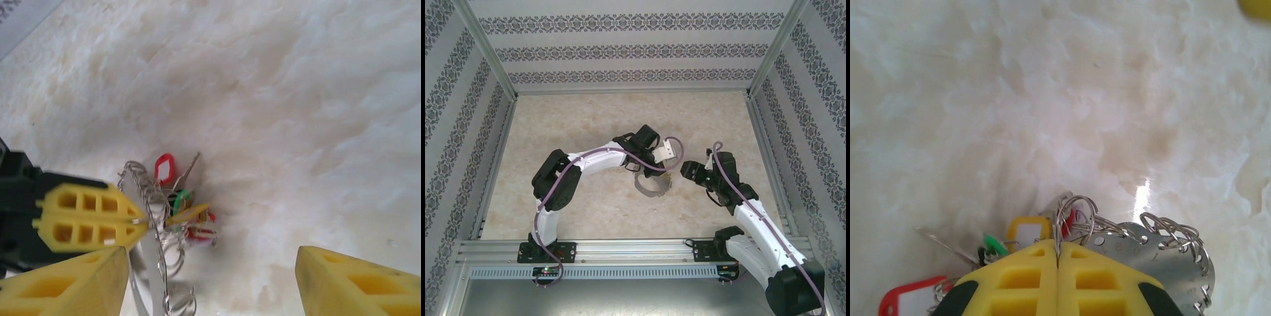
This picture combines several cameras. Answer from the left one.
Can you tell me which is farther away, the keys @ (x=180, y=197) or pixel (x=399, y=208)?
The keys @ (x=180, y=197) is the farther one.
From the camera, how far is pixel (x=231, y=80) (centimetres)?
25.5 cm, roughly.
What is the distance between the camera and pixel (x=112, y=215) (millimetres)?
About 159 mm.
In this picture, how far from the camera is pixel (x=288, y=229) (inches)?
Somewhere near 7.8 in.
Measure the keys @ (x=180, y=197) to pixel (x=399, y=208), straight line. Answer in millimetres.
I get 163 mm.
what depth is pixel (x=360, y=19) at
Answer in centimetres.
Estimated at 19.8 cm.
